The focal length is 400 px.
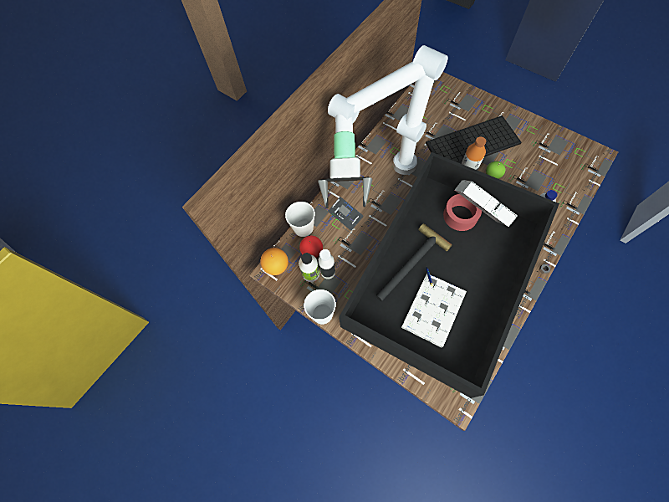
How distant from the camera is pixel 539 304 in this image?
2.104 metres

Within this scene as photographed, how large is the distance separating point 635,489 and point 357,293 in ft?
5.616

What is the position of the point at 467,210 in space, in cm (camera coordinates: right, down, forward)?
(43.0, -13.2, 129.2)

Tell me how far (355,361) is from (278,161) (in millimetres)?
1225

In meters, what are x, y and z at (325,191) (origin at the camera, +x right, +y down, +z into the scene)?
(-0.024, -0.165, 1.098)

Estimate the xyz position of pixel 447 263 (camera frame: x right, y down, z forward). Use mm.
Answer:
(348, 37, 1223)

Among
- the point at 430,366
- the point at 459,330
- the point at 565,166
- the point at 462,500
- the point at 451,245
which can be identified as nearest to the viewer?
the point at 430,366

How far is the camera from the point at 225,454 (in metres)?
1.886

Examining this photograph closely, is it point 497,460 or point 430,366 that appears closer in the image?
point 430,366

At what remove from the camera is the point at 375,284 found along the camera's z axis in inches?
47.44

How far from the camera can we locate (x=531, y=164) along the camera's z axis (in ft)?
4.446

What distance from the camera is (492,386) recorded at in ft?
6.404

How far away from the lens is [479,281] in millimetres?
1194

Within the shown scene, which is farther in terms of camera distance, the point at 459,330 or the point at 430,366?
the point at 459,330

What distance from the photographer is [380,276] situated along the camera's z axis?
3.987 ft

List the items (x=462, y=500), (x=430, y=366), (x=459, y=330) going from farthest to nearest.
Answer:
1. (x=462, y=500)
2. (x=459, y=330)
3. (x=430, y=366)

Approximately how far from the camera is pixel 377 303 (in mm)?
1182

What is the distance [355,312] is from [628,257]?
1859mm

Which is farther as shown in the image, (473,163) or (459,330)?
(473,163)

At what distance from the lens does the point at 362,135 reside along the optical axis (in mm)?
1598

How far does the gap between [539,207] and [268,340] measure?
144.7 centimetres

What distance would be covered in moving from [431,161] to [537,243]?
0.398m

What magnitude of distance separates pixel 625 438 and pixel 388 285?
5.098 ft
